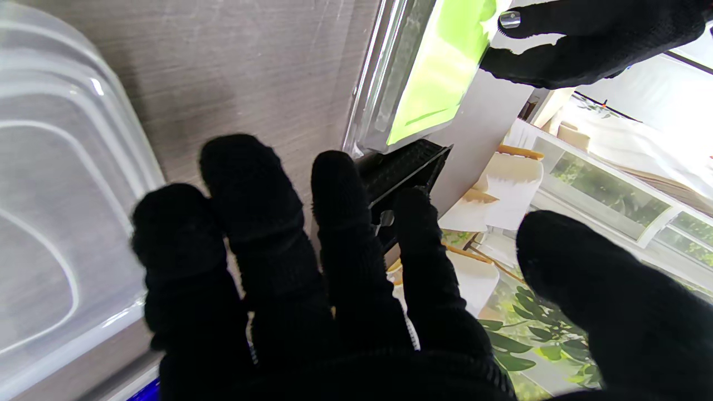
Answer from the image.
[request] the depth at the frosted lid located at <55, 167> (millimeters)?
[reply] 95mm
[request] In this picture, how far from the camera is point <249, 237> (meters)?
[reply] 0.059m
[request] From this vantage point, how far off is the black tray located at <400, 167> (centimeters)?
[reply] 30.2cm
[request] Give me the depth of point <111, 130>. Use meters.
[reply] 0.099m
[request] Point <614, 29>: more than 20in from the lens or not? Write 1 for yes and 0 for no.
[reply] 0
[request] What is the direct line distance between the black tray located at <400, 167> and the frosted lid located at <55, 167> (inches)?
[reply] 9.8in
